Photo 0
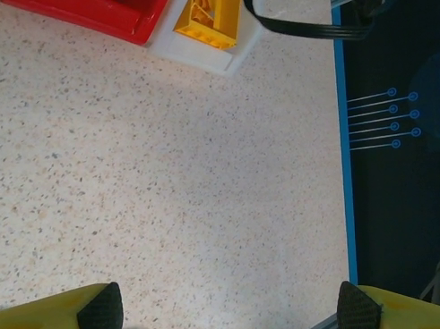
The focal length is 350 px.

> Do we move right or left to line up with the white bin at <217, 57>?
left
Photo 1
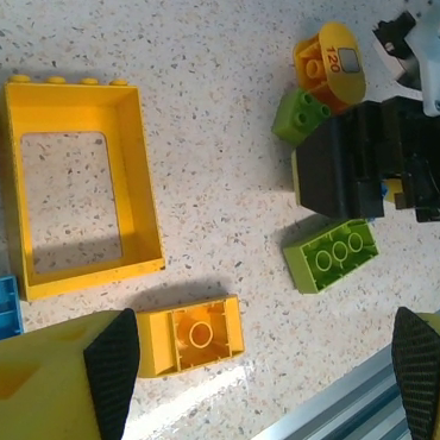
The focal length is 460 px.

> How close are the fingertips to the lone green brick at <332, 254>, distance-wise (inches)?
8.6
